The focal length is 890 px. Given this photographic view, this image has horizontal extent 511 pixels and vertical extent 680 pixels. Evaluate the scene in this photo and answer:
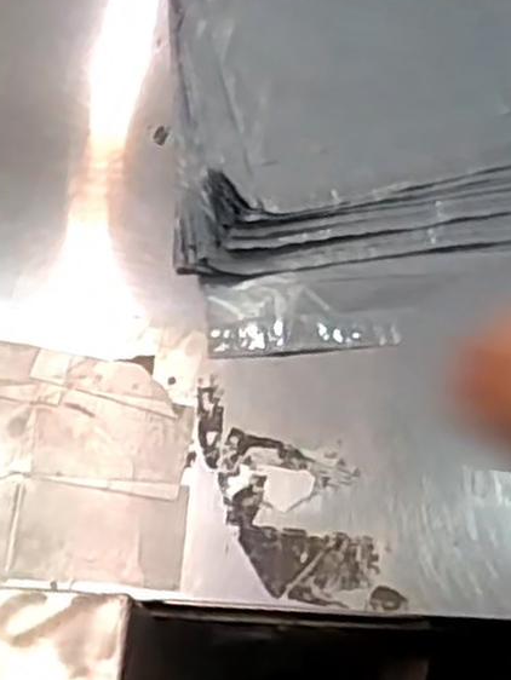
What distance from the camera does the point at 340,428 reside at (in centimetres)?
69.8

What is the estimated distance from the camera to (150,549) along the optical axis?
66.1 centimetres

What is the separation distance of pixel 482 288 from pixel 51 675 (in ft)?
1.415

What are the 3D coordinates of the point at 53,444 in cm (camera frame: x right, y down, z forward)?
(-15.6, 7.9, 70.0)

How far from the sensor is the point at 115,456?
0.695 metres

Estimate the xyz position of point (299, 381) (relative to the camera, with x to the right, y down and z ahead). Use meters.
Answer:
(0.035, 0.031, 0.716)

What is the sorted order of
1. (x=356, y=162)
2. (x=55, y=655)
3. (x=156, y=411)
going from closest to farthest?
(x=55, y=655)
(x=156, y=411)
(x=356, y=162)

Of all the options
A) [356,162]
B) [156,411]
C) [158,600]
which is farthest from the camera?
[356,162]

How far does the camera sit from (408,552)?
65.8 centimetres

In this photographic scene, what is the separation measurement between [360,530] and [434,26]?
0.526m

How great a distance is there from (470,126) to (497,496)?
13.71 inches

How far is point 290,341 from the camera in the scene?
73.1cm

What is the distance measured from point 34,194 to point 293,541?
0.392 metres

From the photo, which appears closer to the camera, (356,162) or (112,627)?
(112,627)

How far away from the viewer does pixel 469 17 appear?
35.52 inches

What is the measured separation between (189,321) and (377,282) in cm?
15.9

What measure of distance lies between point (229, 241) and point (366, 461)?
21.0 cm

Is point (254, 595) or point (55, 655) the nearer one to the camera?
point (55, 655)

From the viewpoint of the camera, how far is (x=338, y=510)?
67.3 cm

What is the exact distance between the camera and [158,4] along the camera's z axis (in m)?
0.884

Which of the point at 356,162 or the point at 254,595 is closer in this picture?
the point at 254,595

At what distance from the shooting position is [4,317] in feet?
2.449

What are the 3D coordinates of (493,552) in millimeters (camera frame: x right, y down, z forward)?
(167, 146, 655)
